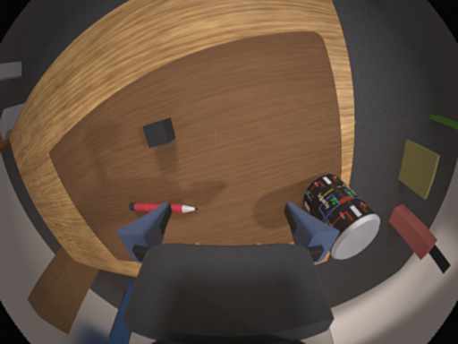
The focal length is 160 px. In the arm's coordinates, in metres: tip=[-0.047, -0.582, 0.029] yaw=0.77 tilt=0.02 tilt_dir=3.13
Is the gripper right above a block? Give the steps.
Block: pixel (159, 133)
Spot straight below the gripper: (229, 170)
Offset right in the image ≈ -0.079 m
Offset up in the image ≈ 0.060 m
Image right, in the arm's axes = (cos(yaw), sin(yaw)) = (cos(0.77), sin(0.77)) = (0.718, 0.696)
Image up, in the arm's axes = (-sin(yaw), cos(yaw)) = (-0.696, 0.718)
Move = offset right × image right + offset up × image up = -0.079 × (0.718, 0.696) + 0.060 × (-0.696, 0.718) = (-0.098, -0.012) m
Goal = tip + move = (-0.047, -0.582) + (-0.098, -0.012) = (-0.145, -0.594) m
Length of the move = √((-0.098)² + (-0.012)²) = 0.099 m
Lined up (within 0.02 m)? 0.099 ≥ 0.02, so no
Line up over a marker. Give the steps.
Marker: pixel (151, 206)
Spot straight below the gripper: (229, 170)
Offset right in the image ≈ -0.123 m
Offset up in the image ≈ -0.058 m
Image right, in the arm's axes = (cos(yaw), sin(yaw)) = (cos(0.77), sin(0.77)) = (0.718, 0.696)
Image up, in the arm's axes = (-sin(yaw), cos(yaw)) = (-0.696, 0.718)
Move = offset right × image right + offset up × image up = -0.123 × (0.718, 0.696) + (-0.058) × (-0.696, 0.718) = (-0.048, -0.127) m
Goal = tip + move = (-0.047, -0.582) + (-0.048, -0.127) = (-0.095, -0.709) m
Length of the move = √((-0.048)² + (-0.127)²) = 0.136 m
Lined up before moving (within 0.02 m)? 0.136 ≥ 0.02, so no
